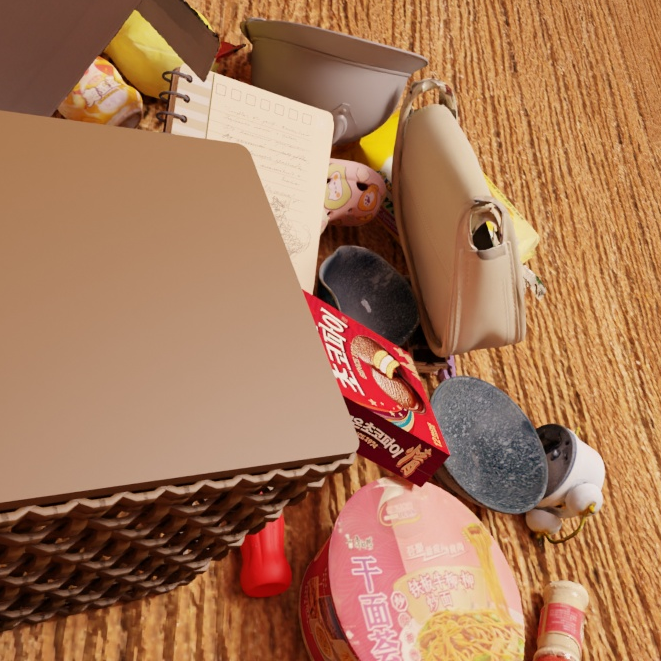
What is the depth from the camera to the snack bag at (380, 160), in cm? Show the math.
Edges: (362, 137), (528, 262)
Real span parallel to the image plane ≈ 23.2 cm
Apparent span = √((528 − 362)² + (262 − 137)²) = 208 px
Focal length ≈ 920 px
Distance = focal length × real span ÷ apparent span = 920 × 23.2 ÷ 208 = 102.6 cm
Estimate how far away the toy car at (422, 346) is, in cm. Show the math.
Edges: (413, 331), (446, 378)
Real span parallel to the image plane ≈ 5.7 cm
Apparent span = √((446 − 413)² + (378 − 331)²) = 57 px
Distance = focal length × real span ÷ apparent span = 920 × 5.7 ÷ 57 = 92.0 cm
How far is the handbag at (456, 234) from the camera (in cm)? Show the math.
Edges: (424, 78), (493, 347)
Real span parallel to the image plane ≈ 26.2 cm
Apparent span = √((493 − 424)² + (347 − 78)²) = 278 px
Distance = focal length × real span ÷ apparent span = 920 × 26.2 ÷ 278 = 86.7 cm
